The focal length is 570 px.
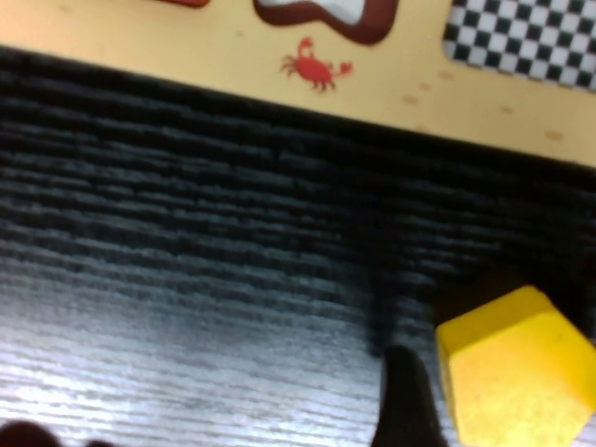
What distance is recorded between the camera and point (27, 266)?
12.2cm

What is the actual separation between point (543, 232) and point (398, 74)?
0.153 ft

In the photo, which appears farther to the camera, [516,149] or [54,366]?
[54,366]

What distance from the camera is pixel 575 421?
0.118m

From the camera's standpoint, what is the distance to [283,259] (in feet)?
0.400

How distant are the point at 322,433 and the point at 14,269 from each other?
3.09 inches

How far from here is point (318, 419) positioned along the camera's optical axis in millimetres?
134

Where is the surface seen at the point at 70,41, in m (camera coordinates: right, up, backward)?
(-0.040, 0.033, -0.103)

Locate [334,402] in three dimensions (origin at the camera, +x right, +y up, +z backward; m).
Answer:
(0.008, -0.042, -0.133)

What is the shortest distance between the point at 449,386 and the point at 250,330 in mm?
44

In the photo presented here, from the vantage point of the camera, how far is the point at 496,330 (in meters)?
0.114

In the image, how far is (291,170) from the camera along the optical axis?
0.382 ft

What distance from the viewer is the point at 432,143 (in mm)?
115

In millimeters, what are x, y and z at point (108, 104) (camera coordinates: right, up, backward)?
(-37, 23, -112)

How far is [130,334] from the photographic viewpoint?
0.417 ft

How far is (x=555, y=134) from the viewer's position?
0.353 feet

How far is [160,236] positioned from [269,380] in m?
0.041

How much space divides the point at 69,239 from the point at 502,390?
94mm

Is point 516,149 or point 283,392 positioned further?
point 283,392
